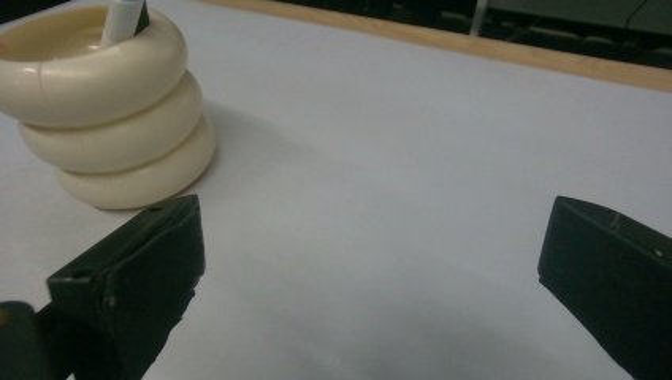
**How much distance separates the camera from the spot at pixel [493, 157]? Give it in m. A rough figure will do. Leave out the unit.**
0.25

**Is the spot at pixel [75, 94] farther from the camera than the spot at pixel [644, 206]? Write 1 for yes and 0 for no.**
0

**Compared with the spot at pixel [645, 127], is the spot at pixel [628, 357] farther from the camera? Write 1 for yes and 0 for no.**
0

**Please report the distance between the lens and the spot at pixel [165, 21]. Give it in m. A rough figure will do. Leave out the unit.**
0.20

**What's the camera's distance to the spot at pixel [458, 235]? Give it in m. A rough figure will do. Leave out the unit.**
0.21

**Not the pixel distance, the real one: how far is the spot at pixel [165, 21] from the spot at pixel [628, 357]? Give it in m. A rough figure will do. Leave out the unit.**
0.24

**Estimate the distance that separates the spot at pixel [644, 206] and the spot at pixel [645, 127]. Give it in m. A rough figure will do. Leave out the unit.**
0.09

